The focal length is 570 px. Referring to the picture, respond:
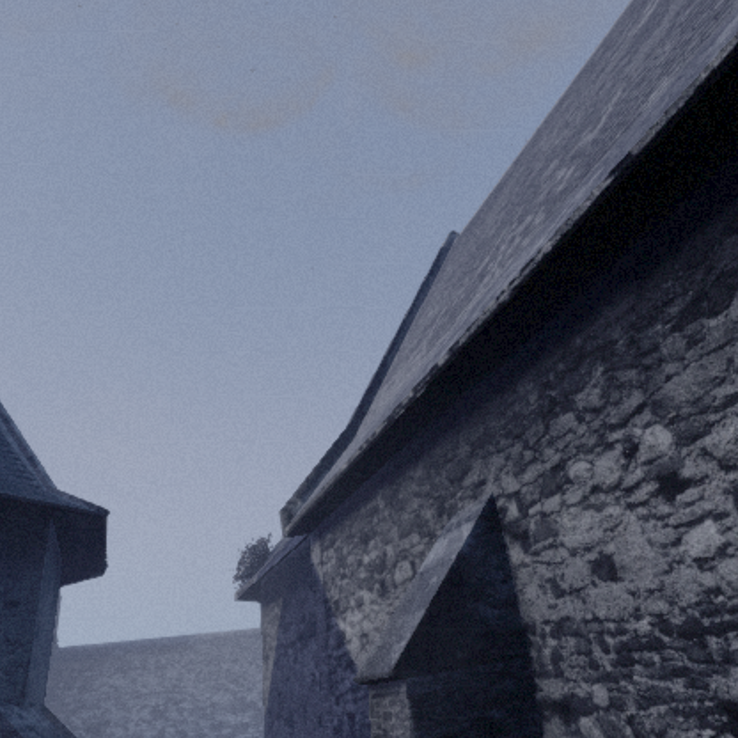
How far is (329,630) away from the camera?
294 inches

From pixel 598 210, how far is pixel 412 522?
3593 mm

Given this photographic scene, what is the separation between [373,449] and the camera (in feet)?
19.2

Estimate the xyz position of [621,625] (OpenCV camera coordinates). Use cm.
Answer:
(147, 148, 313)

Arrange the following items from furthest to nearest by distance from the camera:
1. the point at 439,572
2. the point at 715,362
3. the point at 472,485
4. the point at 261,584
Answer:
the point at 261,584 → the point at 472,485 → the point at 439,572 → the point at 715,362

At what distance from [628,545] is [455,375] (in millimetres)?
1923

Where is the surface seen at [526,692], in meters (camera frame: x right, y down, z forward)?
(1.08, 2.21, 3.72)

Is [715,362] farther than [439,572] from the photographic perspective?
No

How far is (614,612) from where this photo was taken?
319cm

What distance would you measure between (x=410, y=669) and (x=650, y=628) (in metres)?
1.46

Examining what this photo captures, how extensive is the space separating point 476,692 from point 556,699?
519mm

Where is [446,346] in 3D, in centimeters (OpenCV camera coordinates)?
(69, -18, 490)

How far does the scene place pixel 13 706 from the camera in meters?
6.60

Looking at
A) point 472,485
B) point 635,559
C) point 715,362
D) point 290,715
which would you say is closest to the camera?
point 715,362

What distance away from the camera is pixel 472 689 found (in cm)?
360

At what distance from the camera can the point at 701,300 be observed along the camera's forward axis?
2.89 m

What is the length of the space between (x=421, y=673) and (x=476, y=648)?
442 mm

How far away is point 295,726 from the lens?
10.4 meters

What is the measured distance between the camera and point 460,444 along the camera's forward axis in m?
4.93

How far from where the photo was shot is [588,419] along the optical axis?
11.7 ft

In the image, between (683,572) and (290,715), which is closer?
(683,572)

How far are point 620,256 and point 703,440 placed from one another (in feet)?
4.14

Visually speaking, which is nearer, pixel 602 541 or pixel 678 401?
pixel 678 401
